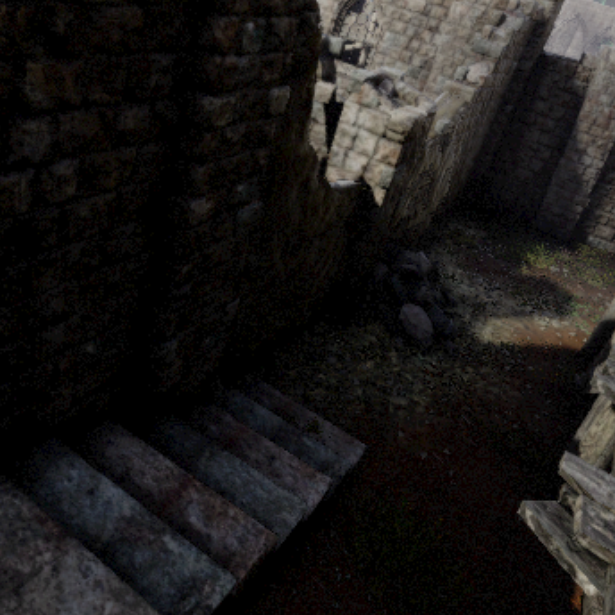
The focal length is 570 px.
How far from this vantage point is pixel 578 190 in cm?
1901

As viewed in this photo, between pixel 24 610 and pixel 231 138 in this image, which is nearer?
pixel 24 610

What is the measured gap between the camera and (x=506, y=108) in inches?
695

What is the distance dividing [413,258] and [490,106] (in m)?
6.56

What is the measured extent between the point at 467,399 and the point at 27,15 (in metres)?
9.40

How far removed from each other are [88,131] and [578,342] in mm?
12599

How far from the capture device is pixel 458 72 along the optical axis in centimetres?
1470

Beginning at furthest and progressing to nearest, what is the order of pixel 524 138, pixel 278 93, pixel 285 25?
pixel 524 138 > pixel 278 93 > pixel 285 25

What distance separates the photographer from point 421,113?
9.97 m

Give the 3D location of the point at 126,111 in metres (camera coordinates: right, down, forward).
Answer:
(-1.56, -1.70, 4.68)

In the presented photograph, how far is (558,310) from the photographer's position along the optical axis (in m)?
14.9

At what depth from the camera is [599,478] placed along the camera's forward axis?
6.21m

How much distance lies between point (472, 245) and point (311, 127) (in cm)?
782

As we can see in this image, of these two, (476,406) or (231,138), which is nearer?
(231,138)

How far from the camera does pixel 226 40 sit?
4780 millimetres

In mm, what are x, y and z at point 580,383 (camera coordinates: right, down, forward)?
(5304, 1358, 11607)

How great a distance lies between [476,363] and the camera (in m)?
11.9

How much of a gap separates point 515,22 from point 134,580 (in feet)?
52.6

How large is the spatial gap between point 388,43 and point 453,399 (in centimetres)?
1359

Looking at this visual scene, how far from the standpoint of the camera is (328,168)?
1092 cm

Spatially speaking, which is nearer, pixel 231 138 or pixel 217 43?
pixel 217 43

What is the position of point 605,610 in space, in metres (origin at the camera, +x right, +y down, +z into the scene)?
(2.46, 2.42, 5.26)

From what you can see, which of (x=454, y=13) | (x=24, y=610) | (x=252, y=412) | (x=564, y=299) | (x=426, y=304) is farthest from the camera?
(x=454, y=13)
